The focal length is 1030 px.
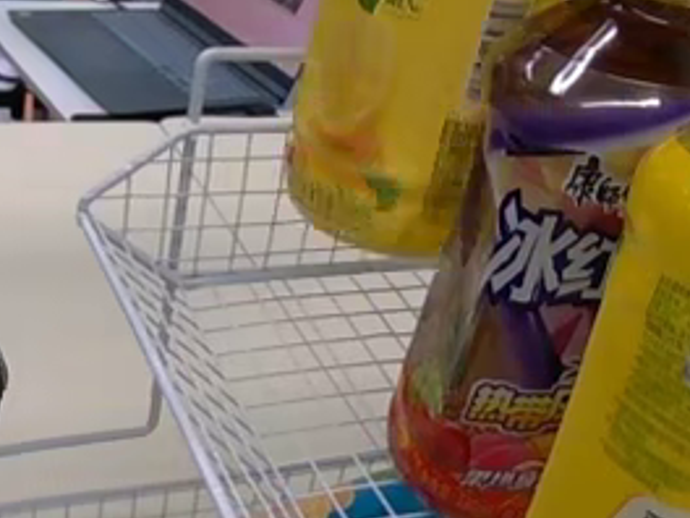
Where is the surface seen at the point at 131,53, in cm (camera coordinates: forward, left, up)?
(125.4, 26.4, 25.3)

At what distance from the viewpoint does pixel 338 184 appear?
277mm

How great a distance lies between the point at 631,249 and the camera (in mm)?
170

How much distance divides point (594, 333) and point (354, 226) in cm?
11.1

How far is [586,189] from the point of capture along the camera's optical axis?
0.659ft

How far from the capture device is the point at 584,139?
0.198 metres

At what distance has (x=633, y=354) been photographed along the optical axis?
168mm

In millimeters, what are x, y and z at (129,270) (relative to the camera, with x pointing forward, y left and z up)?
(284, 61, -3)

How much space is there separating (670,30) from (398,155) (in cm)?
8.3

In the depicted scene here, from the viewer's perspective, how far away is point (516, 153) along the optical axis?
8.16 inches

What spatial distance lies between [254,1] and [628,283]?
1144mm

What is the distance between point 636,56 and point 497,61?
0.030 m

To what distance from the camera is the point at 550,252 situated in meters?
0.208

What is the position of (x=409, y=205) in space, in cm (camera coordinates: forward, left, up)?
(27.4, -1.7, 1.4)

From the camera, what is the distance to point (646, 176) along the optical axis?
171 mm

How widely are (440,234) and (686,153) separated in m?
0.116

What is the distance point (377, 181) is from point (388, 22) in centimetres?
4.2

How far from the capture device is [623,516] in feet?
0.570
